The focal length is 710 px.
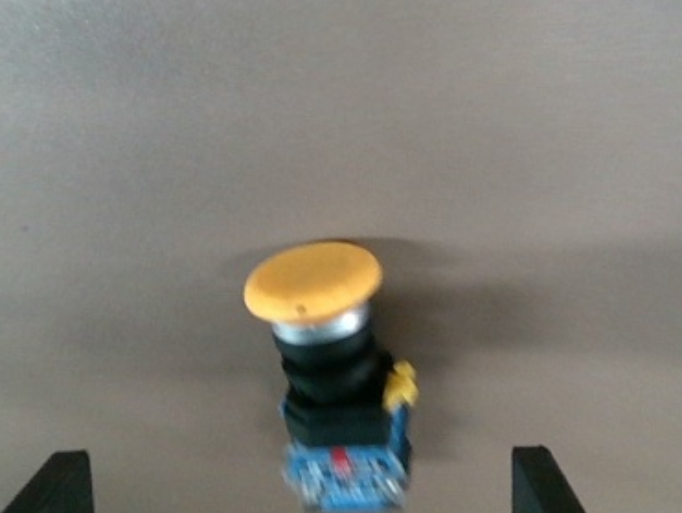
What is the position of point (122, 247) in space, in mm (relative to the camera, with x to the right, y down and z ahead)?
(-69, -3, 224)

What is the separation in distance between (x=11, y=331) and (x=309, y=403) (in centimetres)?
11.3

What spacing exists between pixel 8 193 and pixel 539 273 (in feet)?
0.541

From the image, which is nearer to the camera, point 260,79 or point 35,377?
point 260,79

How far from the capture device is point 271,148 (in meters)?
0.203

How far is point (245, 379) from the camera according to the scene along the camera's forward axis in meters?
0.237

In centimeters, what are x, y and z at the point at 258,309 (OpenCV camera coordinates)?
(-2.2, 1.4, 19.3)

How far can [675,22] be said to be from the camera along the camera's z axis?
171mm

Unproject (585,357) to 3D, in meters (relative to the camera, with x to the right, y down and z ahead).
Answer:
(0.073, 0.030, 0.214)

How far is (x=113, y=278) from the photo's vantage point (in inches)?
9.04

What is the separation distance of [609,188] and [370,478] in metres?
0.106

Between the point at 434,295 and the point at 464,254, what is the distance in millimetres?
16

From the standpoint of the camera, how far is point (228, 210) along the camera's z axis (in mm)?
214

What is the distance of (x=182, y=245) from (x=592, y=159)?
0.123 m

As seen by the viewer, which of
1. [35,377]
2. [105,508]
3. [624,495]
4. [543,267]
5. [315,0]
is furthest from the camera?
[105,508]

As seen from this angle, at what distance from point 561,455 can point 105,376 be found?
0.500 feet

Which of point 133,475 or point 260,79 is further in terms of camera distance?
point 133,475

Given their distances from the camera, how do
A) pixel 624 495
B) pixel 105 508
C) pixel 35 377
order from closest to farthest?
1. pixel 624 495
2. pixel 35 377
3. pixel 105 508

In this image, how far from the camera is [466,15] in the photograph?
17.9 cm

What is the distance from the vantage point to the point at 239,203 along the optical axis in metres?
0.212

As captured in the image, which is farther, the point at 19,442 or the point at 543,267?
the point at 19,442

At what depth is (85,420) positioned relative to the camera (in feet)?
0.841

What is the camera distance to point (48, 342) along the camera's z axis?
0.804ft
